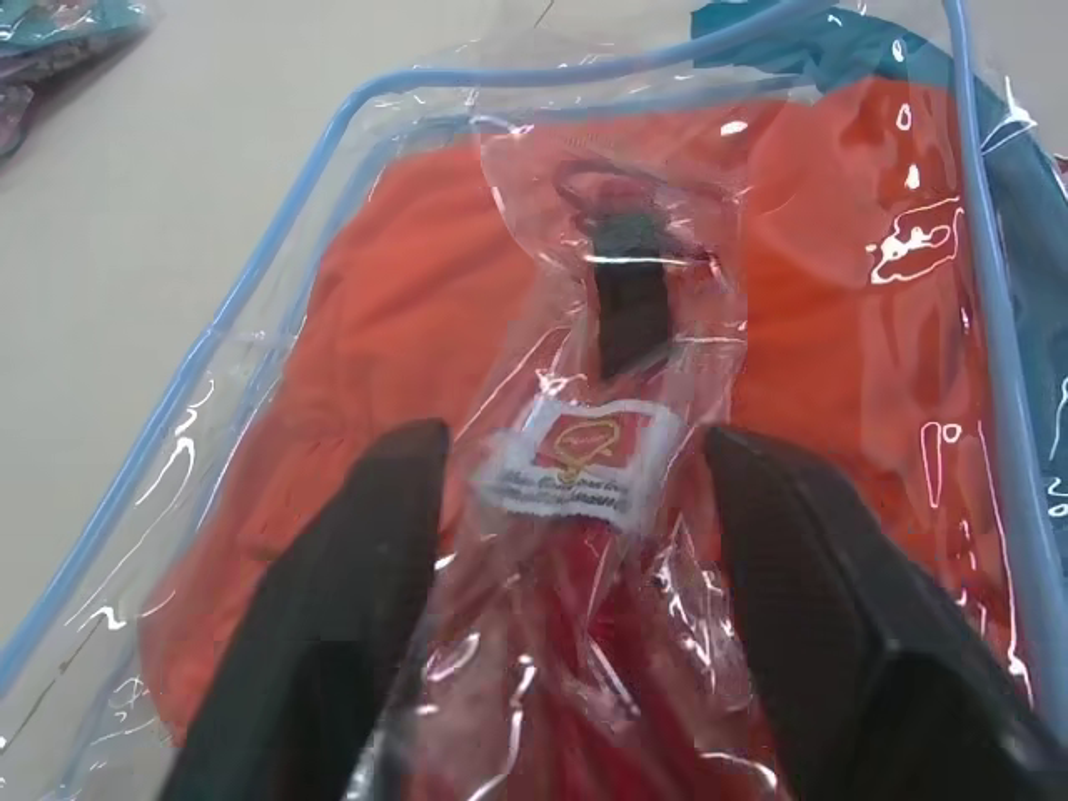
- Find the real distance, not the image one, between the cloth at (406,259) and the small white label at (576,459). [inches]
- approx. 3.0 in
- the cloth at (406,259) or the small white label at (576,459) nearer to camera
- the small white label
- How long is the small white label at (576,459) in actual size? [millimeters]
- approx. 28 mm
